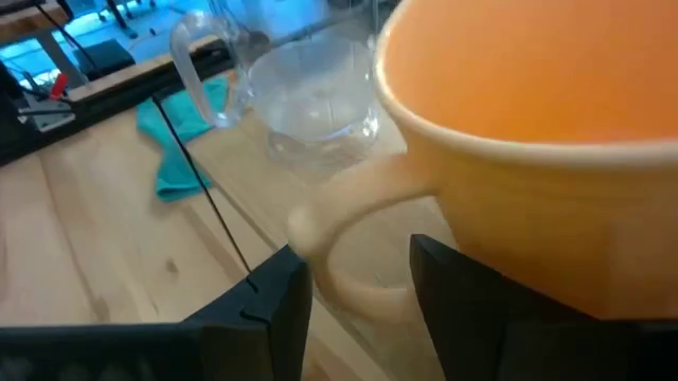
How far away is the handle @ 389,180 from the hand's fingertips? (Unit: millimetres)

It measures 36mm.

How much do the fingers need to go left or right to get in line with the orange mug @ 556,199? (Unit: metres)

Best guess: 0.028m right.

